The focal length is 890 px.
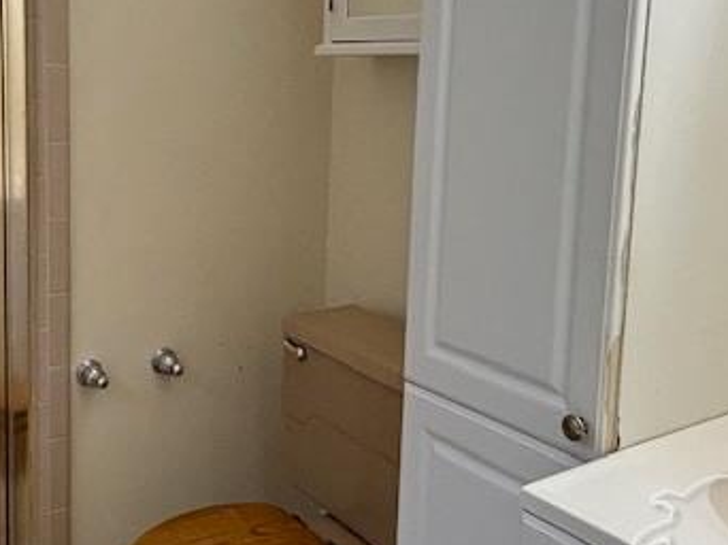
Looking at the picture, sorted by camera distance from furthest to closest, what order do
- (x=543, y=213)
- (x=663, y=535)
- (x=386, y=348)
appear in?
1. (x=386, y=348)
2. (x=543, y=213)
3. (x=663, y=535)

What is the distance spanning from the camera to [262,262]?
2.12m

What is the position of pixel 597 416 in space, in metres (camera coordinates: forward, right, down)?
(1.07, 0.27, 0.17)

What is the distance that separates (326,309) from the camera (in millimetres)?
2072

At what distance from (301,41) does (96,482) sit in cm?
109

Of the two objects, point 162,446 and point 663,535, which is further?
point 162,446

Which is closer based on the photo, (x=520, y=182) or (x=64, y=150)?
(x=520, y=182)

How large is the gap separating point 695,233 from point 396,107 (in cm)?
97

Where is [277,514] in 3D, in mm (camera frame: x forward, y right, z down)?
(1836, -175, 482)

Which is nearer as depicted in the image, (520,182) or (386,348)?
(520,182)

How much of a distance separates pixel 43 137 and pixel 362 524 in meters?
0.99

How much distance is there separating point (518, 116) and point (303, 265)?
115 centimetres

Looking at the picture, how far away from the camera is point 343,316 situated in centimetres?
197

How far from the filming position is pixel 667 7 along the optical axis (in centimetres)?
99

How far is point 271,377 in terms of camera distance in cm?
220

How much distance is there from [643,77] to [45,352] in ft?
4.36

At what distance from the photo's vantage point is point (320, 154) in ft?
7.08

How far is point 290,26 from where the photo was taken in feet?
6.68

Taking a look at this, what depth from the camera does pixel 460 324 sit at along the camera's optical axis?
4.05 feet

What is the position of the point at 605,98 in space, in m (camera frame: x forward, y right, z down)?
(1.00, 0.27, -0.20)

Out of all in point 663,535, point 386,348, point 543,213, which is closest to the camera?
point 663,535

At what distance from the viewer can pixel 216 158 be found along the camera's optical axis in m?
1.99

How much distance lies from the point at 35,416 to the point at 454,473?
0.99 metres
